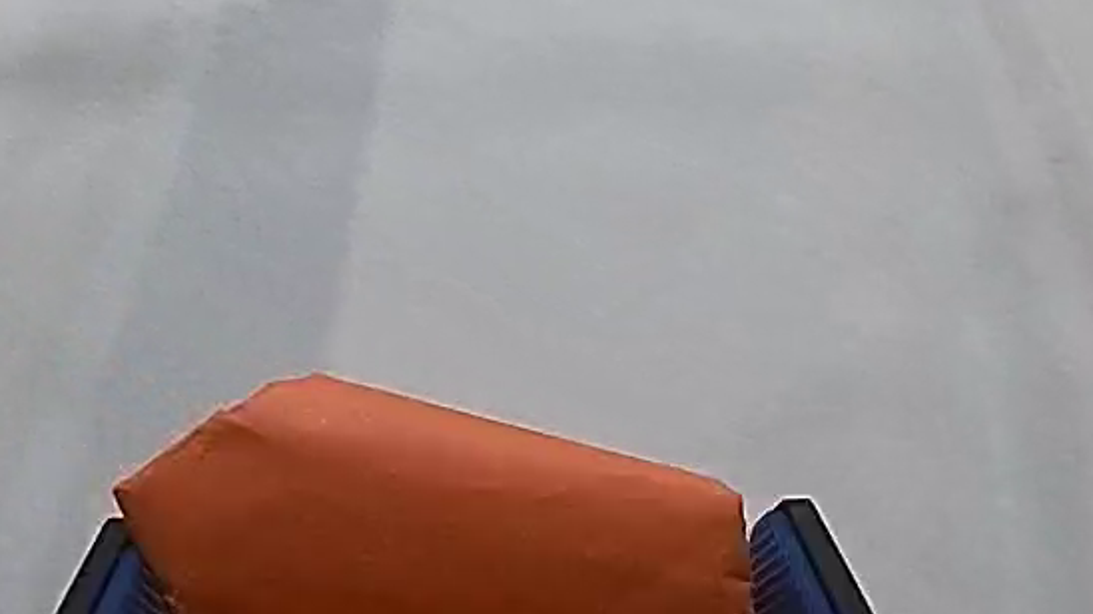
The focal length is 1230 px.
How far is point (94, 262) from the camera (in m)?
0.179
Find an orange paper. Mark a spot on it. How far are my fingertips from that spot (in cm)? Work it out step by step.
Where the fingertips would meet: at (454, 559), depth ≈ 13.1 cm
Orange paper: at (389, 587), depth ≈ 10.5 cm
Forward = object depth - fingertip depth = 10.5 - 13.1 = -2.6 cm
Right of the fingertips ≈ -0.6 cm
Down from the fingertips ≈ -0.4 cm
Distance = sqrt(forward^2 + right^2 + down^2) = sqrt((-2.6)^2 + (-0.6)^2 + (-0.4)^2) = 2.7 cm
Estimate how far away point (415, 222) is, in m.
0.185
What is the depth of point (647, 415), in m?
0.162
